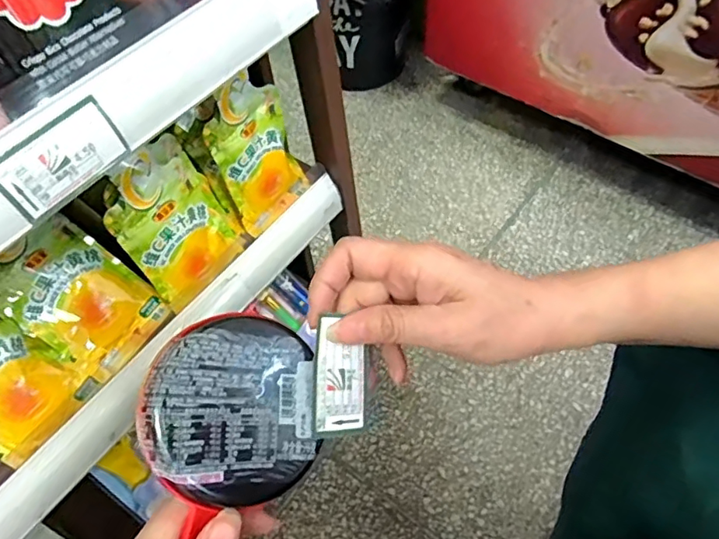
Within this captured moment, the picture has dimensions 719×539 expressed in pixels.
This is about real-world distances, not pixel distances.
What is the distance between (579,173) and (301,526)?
76.5 centimetres

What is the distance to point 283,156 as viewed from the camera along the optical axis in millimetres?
458

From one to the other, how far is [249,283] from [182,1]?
230mm

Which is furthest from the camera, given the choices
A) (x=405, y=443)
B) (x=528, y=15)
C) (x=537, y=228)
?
(x=537, y=228)

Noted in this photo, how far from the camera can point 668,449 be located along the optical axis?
401 mm

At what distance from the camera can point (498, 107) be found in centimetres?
109.7

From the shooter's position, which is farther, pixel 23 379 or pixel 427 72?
pixel 427 72

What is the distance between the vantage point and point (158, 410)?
9.27 inches

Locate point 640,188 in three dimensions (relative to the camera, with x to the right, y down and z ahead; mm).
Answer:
(513, -148, 971)

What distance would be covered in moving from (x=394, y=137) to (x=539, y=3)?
0.350 meters

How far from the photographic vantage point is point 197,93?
0.311m

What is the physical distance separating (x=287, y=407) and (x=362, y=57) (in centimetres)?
94.7

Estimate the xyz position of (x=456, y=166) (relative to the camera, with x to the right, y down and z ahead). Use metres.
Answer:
(0.184, -0.195, 1.007)

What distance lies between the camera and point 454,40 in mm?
934

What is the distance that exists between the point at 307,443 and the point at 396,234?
678mm

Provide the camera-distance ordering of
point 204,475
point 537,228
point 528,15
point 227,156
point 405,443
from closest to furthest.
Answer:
point 204,475, point 227,156, point 405,443, point 528,15, point 537,228

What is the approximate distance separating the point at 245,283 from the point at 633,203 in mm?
777

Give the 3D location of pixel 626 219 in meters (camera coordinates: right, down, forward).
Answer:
(0.466, -0.087, 0.929)

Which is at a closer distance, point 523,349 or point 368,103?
point 523,349

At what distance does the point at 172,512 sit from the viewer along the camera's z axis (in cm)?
24.5

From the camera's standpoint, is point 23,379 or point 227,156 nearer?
point 23,379

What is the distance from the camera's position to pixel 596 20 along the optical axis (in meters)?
0.767

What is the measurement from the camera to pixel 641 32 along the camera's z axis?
0.737m
